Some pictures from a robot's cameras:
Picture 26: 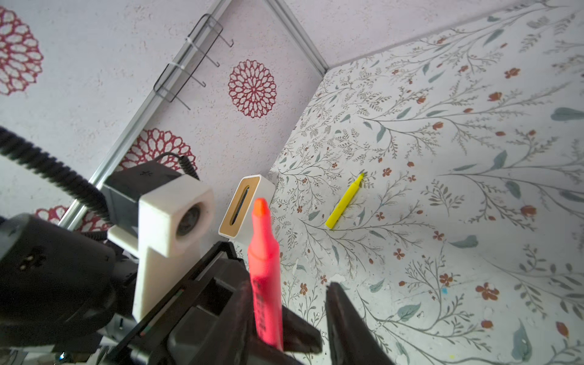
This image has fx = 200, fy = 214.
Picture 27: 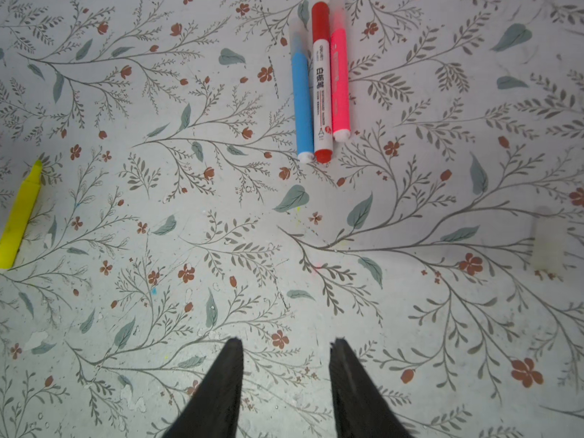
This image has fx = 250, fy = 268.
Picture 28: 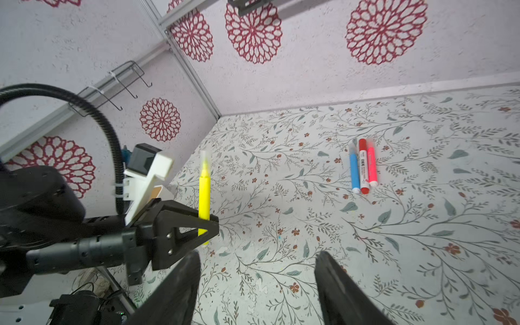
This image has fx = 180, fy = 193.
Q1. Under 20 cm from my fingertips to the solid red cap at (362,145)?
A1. No

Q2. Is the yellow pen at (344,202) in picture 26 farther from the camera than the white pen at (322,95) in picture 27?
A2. Yes

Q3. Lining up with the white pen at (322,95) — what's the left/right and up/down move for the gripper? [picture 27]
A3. Right: 3.4 cm and up: 7.7 cm

